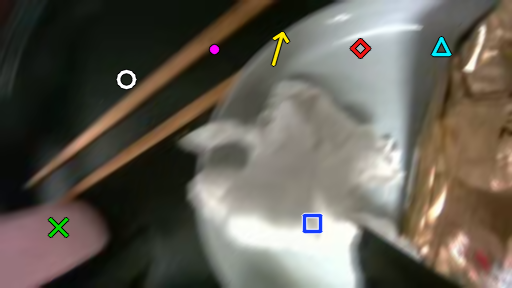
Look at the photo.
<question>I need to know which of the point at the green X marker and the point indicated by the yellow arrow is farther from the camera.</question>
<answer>the point at the green X marker</answer>
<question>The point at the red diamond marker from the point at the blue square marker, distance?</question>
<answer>about 9.1 centimeters</answer>
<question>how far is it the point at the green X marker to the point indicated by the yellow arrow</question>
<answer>about 18.1 centimeters</answer>
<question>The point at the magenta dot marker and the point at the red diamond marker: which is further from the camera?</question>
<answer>the point at the magenta dot marker</answer>
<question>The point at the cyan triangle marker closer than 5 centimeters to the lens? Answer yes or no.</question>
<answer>no</answer>
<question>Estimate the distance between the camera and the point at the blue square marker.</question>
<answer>about 14.1 centimeters</answer>
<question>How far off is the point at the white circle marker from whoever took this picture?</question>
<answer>about 15.6 centimeters</answer>
